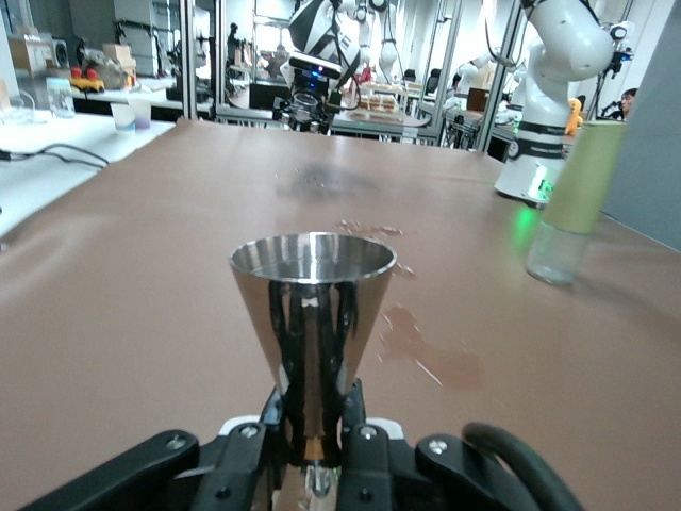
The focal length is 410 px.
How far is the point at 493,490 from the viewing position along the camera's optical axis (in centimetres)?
9.3

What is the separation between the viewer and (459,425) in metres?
0.346

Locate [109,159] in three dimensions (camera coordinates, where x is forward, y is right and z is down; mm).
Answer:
(977, -560, -241)

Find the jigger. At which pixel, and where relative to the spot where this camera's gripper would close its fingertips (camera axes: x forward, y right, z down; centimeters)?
(312, 310), offset (-6.7, 0.3, -5.0)

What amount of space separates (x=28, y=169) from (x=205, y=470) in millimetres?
966

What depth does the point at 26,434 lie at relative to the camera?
0.288 metres

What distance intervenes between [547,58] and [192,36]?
114.9 centimetres

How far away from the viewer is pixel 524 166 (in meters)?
1.022

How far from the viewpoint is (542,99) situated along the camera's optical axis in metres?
0.976

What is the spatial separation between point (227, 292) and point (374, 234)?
0.309 meters

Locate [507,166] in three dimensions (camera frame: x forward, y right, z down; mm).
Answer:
(1071, 425, -244)

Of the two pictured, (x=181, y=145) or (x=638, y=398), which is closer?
(x=638, y=398)

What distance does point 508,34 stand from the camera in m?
1.519

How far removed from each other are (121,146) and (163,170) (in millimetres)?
290

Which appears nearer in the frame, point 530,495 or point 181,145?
point 530,495

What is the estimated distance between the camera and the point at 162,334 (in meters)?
0.406

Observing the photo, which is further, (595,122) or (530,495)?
(595,122)

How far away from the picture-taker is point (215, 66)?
206.1cm
